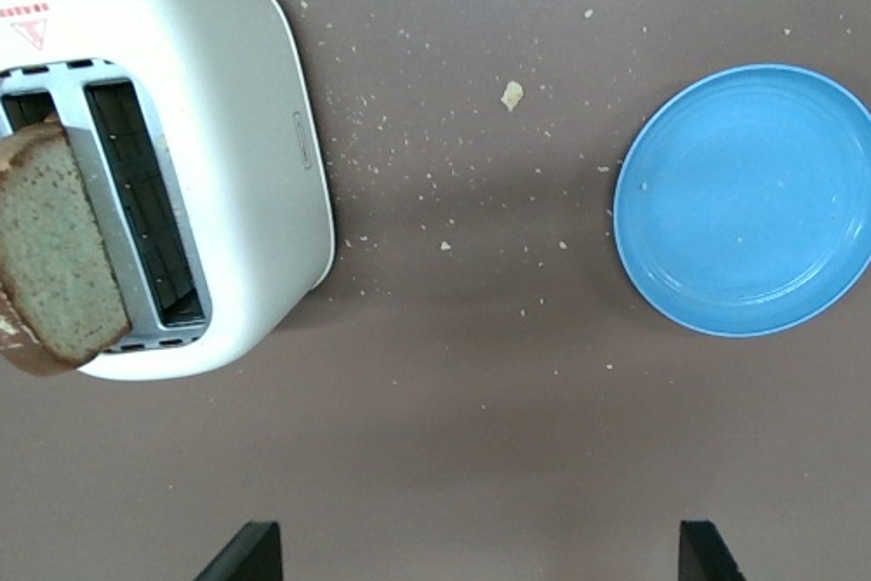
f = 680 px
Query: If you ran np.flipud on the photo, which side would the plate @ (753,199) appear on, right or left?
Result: Right.
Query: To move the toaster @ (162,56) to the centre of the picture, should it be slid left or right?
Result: Right.
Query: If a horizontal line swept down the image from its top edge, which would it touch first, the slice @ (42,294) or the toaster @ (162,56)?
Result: The toaster.
